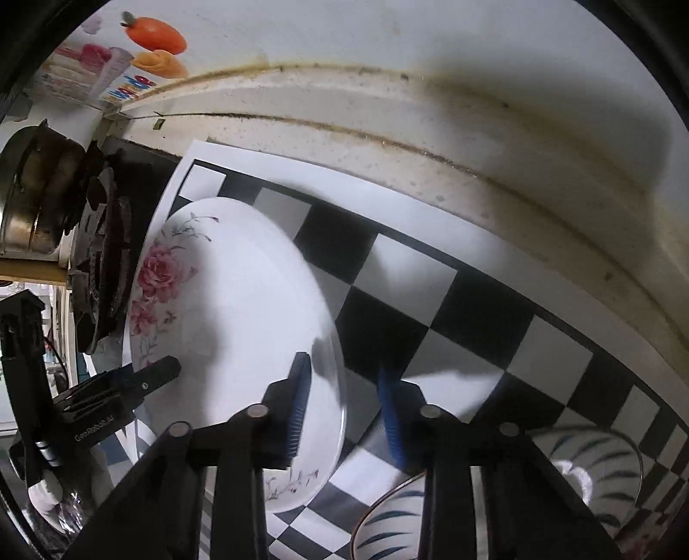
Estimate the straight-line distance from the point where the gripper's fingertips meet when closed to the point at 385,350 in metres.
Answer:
0.022

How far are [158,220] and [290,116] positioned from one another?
0.531 feet

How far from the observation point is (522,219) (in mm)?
109

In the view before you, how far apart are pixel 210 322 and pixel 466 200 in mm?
175

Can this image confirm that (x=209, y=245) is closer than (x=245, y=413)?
No

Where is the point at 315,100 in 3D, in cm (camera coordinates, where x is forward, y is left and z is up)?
(13.2, 1.7, 11.6)

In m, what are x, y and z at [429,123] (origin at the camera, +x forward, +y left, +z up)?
(0.109, -0.042, 0.082)

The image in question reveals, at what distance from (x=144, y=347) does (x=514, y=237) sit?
263 mm

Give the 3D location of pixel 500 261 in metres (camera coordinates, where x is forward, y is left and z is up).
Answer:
(0.114, -0.075, 0.015)

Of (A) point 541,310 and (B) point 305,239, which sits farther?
(B) point 305,239

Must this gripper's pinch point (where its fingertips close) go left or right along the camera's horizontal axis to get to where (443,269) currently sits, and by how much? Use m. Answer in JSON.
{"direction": "right", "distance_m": 0.047}

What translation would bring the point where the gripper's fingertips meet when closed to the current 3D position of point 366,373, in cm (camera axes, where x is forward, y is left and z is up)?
(1.0, -1.1, -0.7)

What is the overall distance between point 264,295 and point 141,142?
0.380m

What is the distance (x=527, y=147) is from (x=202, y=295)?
21.2 cm

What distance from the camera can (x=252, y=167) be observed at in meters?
0.172

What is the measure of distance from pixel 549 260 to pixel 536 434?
92 mm

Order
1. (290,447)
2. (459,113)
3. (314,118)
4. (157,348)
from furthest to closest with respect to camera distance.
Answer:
(157,348) → (314,118) → (459,113) → (290,447)

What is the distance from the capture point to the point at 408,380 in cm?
13.0

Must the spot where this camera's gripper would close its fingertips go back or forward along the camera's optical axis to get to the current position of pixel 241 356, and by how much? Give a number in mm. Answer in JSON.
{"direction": "forward", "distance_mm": 29}

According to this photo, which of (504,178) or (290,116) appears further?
(290,116)

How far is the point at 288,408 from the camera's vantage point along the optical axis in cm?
8.1

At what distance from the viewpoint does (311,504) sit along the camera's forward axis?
0.153m

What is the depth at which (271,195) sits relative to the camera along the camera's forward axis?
0.542 ft

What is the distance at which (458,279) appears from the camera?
0.122m

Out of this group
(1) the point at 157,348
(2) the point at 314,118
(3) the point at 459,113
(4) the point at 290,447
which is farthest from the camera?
(1) the point at 157,348

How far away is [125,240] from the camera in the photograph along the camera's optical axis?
21.9cm

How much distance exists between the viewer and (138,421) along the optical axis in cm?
23.6
